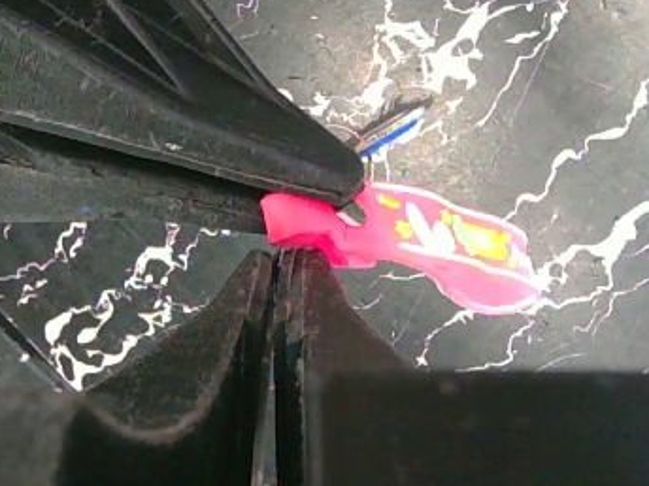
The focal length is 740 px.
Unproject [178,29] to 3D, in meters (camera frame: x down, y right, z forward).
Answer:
(-0.042, -0.029, 0.143)

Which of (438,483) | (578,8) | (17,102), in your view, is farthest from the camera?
(578,8)

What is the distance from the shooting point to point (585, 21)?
0.875 feet

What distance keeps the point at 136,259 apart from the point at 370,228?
24.5 cm

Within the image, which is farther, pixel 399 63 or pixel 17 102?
pixel 399 63

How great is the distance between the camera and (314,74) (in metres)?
0.30

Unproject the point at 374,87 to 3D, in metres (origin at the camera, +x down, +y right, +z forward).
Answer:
(-0.064, 0.020, 0.300)

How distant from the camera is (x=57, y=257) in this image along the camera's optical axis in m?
0.39

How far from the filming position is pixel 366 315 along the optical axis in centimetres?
34.4

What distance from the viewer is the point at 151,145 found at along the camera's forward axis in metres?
0.13

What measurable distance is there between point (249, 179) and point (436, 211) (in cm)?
4.4

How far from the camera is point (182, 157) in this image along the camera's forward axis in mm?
128

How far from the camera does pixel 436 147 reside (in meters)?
0.30

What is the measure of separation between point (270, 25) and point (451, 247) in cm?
17.9

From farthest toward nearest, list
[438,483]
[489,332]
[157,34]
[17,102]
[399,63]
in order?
[489,332]
[399,63]
[157,34]
[17,102]
[438,483]

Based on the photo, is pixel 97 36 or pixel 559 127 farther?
pixel 559 127

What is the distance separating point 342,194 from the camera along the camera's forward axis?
143 millimetres

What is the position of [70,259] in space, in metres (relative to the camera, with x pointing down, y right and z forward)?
(0.008, -0.130, 0.382)

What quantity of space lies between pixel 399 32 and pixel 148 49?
0.18 m

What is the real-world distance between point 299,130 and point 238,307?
46 mm

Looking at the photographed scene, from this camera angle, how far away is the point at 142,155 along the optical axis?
5.00 inches
